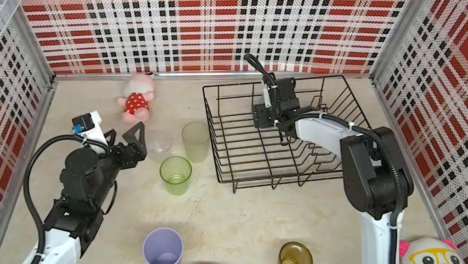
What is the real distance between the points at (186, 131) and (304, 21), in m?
0.54
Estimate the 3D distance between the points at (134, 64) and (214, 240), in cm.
68.7
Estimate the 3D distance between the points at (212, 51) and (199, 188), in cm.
50.7
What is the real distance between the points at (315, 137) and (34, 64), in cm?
94.9
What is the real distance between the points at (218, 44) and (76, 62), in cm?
51.3
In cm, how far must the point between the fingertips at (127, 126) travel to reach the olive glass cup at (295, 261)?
51.3
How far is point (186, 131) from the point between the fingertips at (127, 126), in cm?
20.9
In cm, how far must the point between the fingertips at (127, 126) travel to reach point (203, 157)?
29.8
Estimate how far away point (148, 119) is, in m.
1.08
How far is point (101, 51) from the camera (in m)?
1.21
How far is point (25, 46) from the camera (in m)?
1.11
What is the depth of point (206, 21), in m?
1.13
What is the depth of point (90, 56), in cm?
122.6
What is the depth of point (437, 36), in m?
0.97
